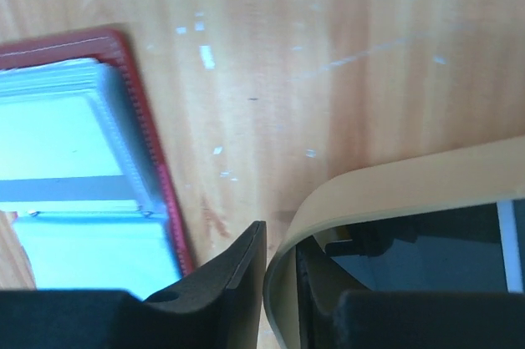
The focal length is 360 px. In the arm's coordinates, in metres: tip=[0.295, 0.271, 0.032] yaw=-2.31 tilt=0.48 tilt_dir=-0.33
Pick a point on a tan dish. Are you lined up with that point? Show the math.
Tan dish: at (460, 180)
Where the gripper would land: (284, 215)
Offset right in the picture ~ 0.060 m
Offset up in the picture ~ 0.037 m
Picture right, in the arm's axes = (cos(yaw), sin(yaw)) = (cos(-2.31), sin(-2.31)) = (-0.674, -0.739)
Picture up, in the arm's axes = (-sin(yaw), cos(yaw)) = (0.739, -0.674)
Move = offset right * picture right + offset up * picture up = 0.060 * (-0.674, -0.739) + 0.037 * (0.739, -0.674) = (-0.013, -0.069) m
Target = tip + move = (0.295, 0.271) + (-0.013, -0.069) = (0.282, 0.202) m
Length of the move = sqrt((-0.013)**2 + (-0.069)**2) = 0.070 m
Lined up (within 0.02 m)? 0.070 >= 0.02, so no
